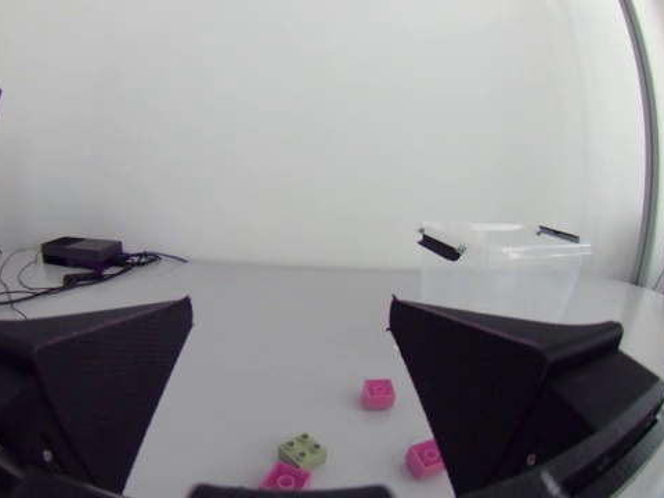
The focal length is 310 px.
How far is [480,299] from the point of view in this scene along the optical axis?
368 millimetres

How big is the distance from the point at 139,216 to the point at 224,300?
0.42 m

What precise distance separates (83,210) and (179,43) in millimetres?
580

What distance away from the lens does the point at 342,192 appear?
778 mm

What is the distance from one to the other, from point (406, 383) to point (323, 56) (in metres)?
0.74

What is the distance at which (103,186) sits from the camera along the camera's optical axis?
28.34 inches

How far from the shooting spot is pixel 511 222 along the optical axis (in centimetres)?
83.1

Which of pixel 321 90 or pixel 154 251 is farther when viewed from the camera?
pixel 154 251

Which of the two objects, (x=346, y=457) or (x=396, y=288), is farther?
(x=396, y=288)

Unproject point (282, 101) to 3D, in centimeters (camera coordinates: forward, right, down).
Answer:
(71.0, -11.5, -36.5)

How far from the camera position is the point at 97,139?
68.3cm

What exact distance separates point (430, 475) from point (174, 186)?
32.04 inches

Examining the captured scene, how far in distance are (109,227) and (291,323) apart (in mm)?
651

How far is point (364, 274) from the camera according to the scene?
0.79 meters

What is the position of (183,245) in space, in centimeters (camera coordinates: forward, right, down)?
(77.9, -39.9, -0.5)

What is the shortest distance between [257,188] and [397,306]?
0.71 metres

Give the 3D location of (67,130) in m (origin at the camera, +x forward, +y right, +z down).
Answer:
(0.663, -0.814, -0.359)

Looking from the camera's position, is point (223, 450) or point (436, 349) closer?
point (436, 349)

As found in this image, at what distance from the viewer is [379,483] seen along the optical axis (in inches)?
8.62

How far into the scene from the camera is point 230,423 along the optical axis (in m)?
0.28

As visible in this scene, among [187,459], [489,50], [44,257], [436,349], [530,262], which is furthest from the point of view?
[489,50]

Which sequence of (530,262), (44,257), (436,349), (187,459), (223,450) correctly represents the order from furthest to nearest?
(44,257) > (530,262) > (223,450) > (187,459) > (436,349)

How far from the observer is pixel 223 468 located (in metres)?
0.22
